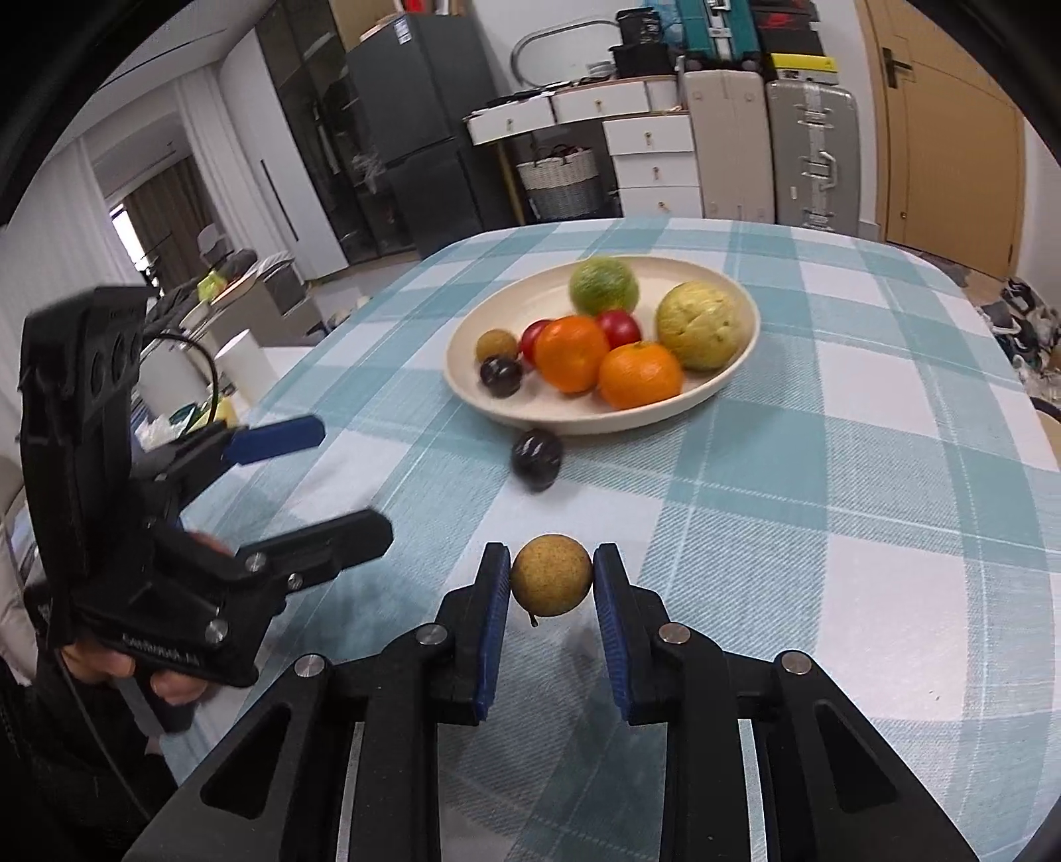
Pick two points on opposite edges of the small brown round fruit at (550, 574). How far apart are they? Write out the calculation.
Actual size ~ 2.5 cm
Edges: (535, 537), (566, 612)
Size in pixels = sqrt((566 - 535)**2 + (612 - 537)**2) = 81 px
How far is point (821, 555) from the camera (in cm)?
13.1
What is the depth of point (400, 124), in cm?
141.6
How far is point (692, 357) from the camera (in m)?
0.19
